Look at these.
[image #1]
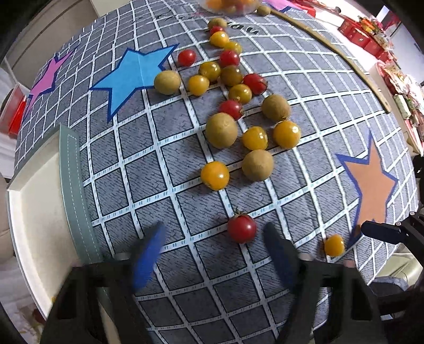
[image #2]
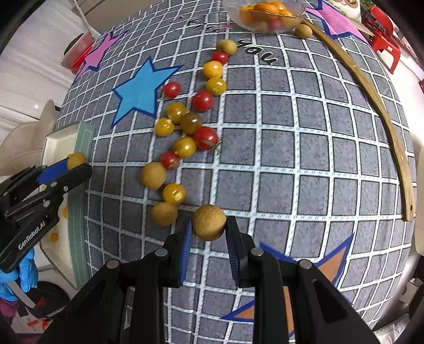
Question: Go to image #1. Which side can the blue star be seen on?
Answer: Left.

